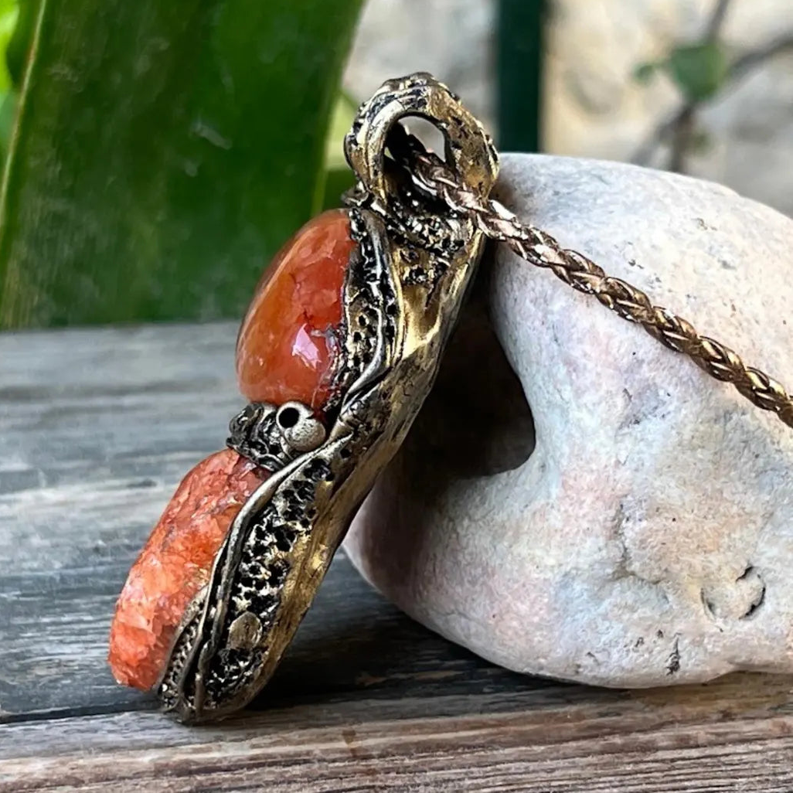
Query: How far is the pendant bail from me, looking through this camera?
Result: 15.6 centimeters.
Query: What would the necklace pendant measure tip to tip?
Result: 6.0 centimeters.
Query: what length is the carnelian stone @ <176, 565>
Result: 2.3 centimeters.
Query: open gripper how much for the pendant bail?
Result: 1.4 centimeters.
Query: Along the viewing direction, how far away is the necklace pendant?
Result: 15.1 centimeters.
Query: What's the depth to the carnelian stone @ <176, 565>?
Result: 15.3 centimeters.
